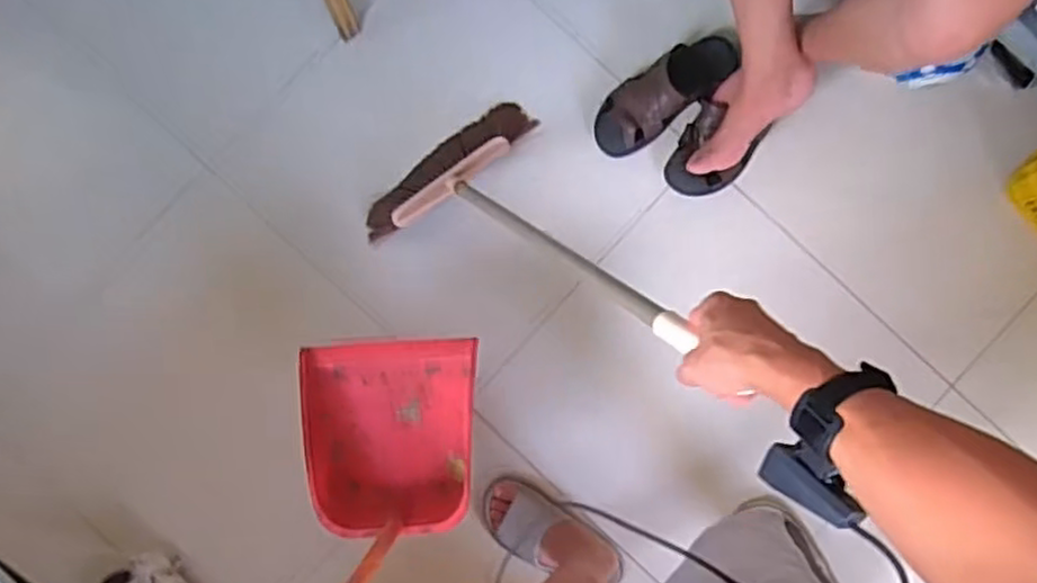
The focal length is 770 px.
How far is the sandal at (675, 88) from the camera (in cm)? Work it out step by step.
Edge pixels: (596, 144), (733, 40)
True size: about 28.9 cm
Size in the image = sqrt((733 - 596)^2 + (144 - 40)^2) = 172 px
Distance from the camera = focal length * true size / size in the image = 770 * 28.9 / 172 = 129.4 cm
